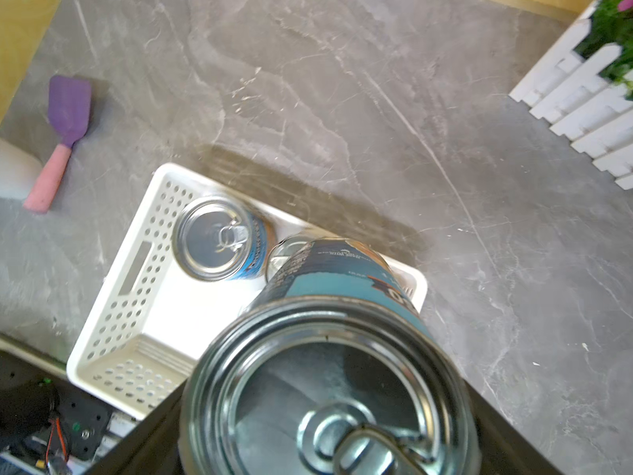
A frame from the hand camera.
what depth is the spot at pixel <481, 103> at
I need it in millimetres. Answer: around 397 mm
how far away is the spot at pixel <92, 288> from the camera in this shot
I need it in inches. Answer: around 15.7 in
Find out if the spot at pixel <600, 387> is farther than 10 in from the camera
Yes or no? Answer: yes
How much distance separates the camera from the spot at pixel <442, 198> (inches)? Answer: around 15.1 in
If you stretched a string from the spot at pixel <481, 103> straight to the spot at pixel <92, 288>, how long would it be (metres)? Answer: around 0.632 m
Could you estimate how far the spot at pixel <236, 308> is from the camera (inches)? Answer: around 14.9 in
